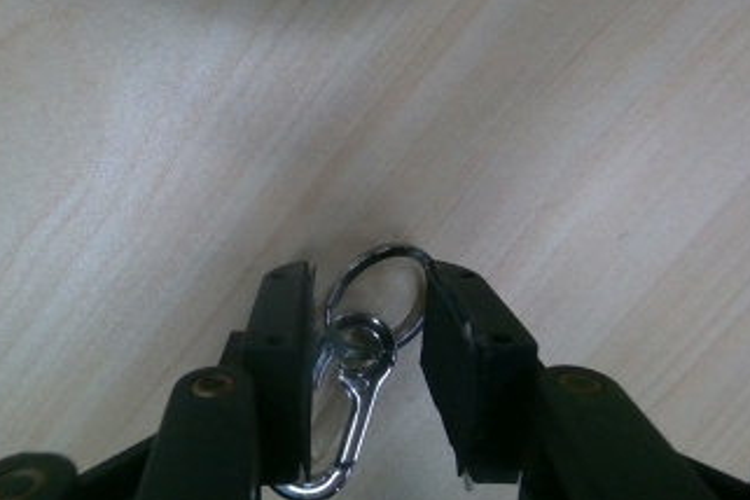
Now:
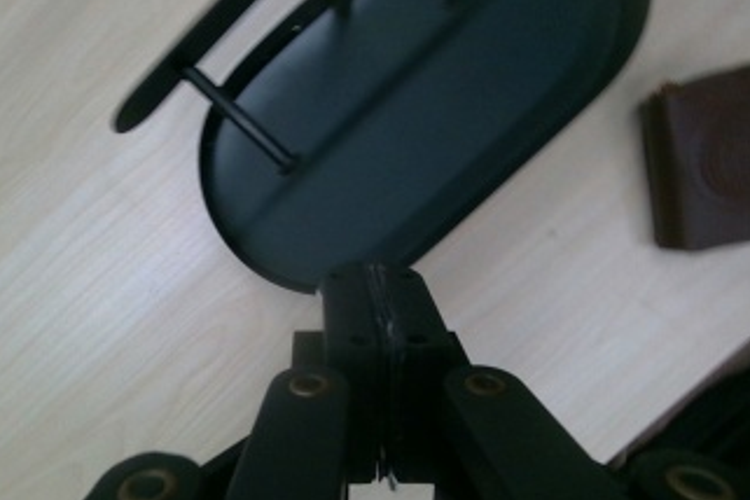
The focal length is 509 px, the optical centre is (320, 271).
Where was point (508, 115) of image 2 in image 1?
out of view
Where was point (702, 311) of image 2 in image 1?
out of view
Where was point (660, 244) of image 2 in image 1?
out of view
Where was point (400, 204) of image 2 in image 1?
out of view
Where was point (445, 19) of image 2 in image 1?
out of view
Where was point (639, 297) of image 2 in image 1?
out of view
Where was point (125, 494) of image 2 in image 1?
on the gripper
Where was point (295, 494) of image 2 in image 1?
on the gripper
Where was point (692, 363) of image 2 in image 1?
out of view
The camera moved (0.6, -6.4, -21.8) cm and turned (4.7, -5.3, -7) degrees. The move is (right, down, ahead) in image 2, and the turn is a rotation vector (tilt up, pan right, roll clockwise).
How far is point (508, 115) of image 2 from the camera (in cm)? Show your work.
Match in image 1: out of view, so can't triangulate
Depth: about 31.6 cm
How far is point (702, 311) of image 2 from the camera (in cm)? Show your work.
Match in image 1: out of view, so can't triangulate
Depth: about 33.8 cm
